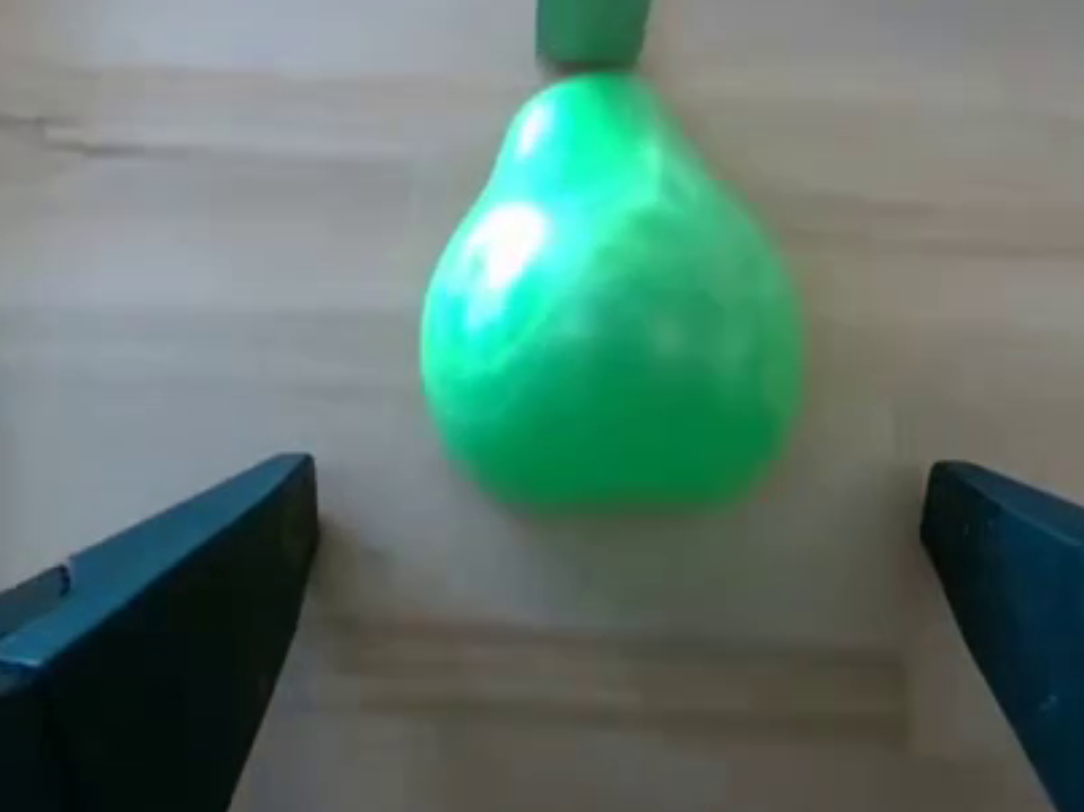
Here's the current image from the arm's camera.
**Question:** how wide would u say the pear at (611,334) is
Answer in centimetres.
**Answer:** Looks like 4.3 centimetres.

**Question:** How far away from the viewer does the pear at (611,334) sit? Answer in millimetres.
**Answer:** I'd estimate 92 millimetres.

